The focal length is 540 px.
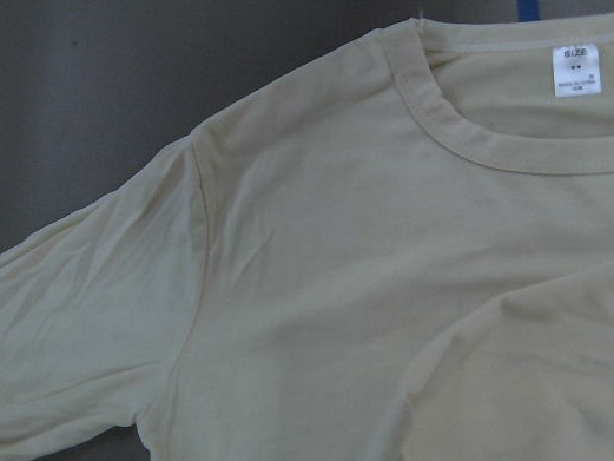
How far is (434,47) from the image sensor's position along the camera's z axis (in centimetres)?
29.0

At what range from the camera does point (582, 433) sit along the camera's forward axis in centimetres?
22.8

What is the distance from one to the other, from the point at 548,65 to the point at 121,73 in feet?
0.81

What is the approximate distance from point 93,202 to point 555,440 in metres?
0.28

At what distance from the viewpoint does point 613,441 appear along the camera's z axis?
22.4 cm

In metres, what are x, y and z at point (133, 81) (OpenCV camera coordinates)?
(-0.107, -0.091, 0.340)

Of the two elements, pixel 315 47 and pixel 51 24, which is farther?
pixel 51 24

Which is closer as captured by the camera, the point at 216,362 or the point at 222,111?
the point at 216,362

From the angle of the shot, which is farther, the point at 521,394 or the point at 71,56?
the point at 71,56

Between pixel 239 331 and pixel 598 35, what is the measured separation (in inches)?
9.15

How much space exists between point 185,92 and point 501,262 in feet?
0.67

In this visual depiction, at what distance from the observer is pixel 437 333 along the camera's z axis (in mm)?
254

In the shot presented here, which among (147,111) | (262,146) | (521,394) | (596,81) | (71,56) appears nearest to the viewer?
(521,394)

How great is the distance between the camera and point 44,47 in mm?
366

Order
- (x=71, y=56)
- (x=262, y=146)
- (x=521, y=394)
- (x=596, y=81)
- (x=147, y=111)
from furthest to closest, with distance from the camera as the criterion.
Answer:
1. (x=71, y=56)
2. (x=147, y=111)
3. (x=262, y=146)
4. (x=596, y=81)
5. (x=521, y=394)

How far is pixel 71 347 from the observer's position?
12.17 inches

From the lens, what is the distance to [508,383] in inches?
9.48

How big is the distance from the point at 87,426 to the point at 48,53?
23.9 cm

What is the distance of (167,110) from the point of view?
0.33 metres

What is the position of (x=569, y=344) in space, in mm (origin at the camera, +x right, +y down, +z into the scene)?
(116, 51, 238)

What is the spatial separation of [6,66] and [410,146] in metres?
0.28

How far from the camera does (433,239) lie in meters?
0.27

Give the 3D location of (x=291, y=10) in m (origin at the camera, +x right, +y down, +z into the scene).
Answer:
(-0.009, -0.128, 0.320)
